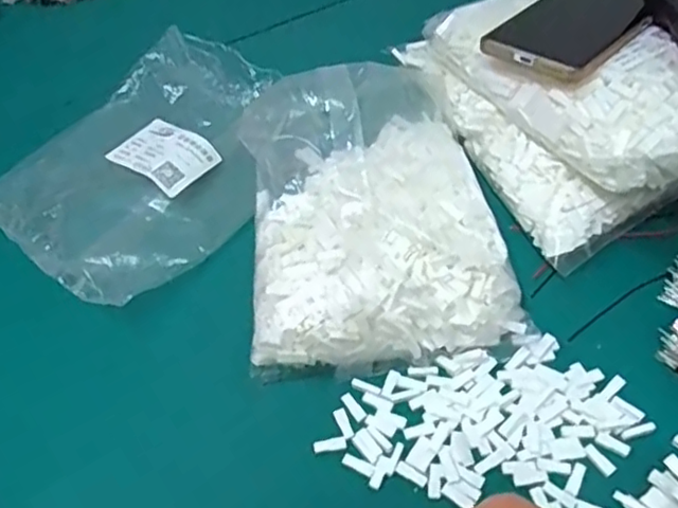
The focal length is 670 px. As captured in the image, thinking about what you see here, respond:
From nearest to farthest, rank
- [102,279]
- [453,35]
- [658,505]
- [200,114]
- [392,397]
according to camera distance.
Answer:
[658,505], [392,397], [102,279], [453,35], [200,114]

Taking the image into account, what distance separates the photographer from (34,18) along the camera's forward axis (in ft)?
2.464

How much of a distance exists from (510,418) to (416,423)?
0.057 metres

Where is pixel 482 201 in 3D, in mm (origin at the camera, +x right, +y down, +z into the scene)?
(103, -38, 478)

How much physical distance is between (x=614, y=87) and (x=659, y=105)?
3.0 centimetres

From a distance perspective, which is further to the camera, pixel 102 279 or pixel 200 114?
pixel 200 114

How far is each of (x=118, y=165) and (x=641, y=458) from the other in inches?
16.72

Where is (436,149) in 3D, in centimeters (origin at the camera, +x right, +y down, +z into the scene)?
(7.6, -8.1, 51.5)

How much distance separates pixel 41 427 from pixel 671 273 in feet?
1.623

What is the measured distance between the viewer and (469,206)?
0.470 m

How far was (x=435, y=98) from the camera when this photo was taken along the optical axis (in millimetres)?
556

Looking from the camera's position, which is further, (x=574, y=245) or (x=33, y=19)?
(x=33, y=19)

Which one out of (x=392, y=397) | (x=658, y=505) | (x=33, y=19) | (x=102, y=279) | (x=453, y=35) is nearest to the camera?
(x=658, y=505)

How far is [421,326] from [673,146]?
0.637ft

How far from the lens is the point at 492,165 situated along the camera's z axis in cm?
51.2

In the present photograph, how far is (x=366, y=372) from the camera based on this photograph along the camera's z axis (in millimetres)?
430

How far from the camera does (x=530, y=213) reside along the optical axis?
484 mm

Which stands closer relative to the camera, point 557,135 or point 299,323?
point 299,323

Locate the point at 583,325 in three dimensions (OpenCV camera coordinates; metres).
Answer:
(0.167, 0.049, 0.455)

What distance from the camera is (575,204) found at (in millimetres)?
470

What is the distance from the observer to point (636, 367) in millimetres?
433

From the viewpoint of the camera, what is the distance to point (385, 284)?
1.384 ft

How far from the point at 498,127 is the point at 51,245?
1.127ft
